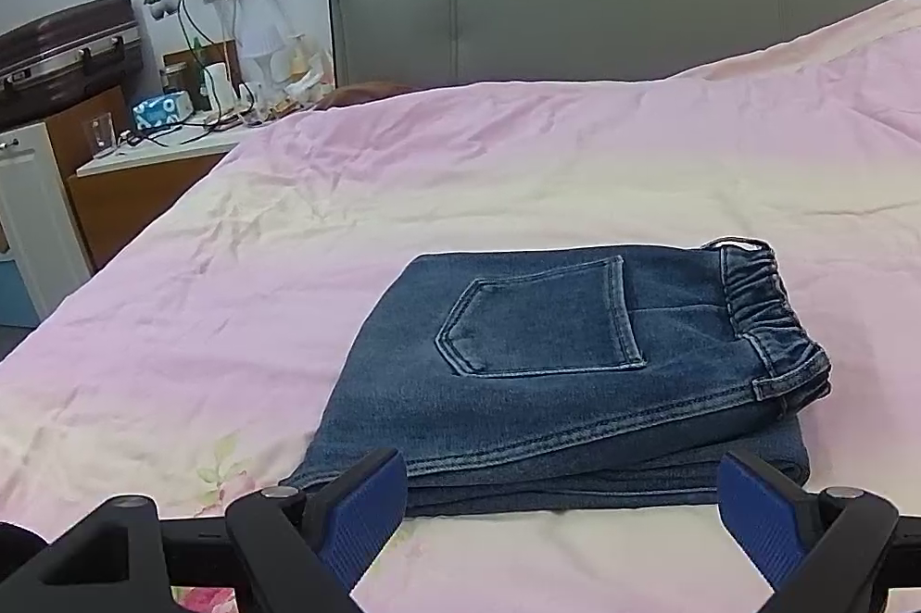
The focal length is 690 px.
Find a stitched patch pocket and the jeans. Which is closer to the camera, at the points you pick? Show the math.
Stitched patch pocket: at (549, 322), depth ≈ 52.2 cm
Jeans: at (601, 377), depth ≈ 45.0 cm
Comparison: 45.0 < 52.2
Answer: jeans
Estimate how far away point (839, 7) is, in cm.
114.5
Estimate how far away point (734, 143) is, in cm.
87.2
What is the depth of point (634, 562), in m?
0.376
